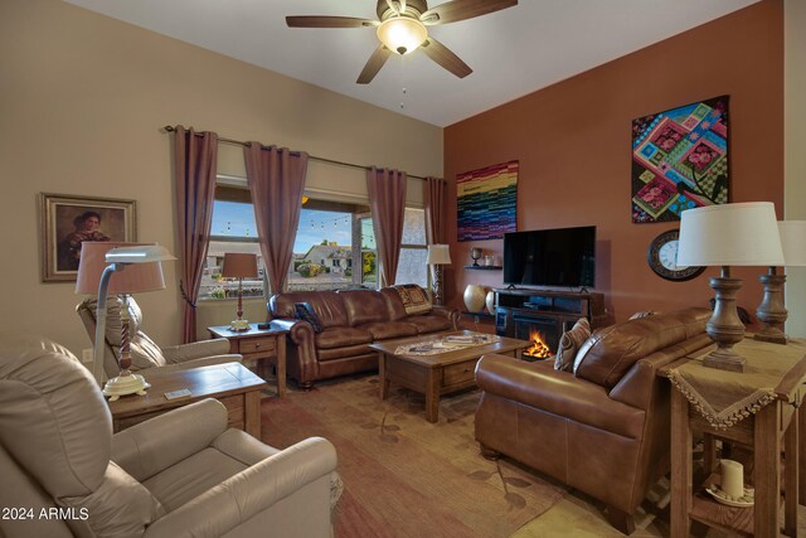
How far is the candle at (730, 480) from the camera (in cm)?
164.0
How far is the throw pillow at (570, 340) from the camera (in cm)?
218.6
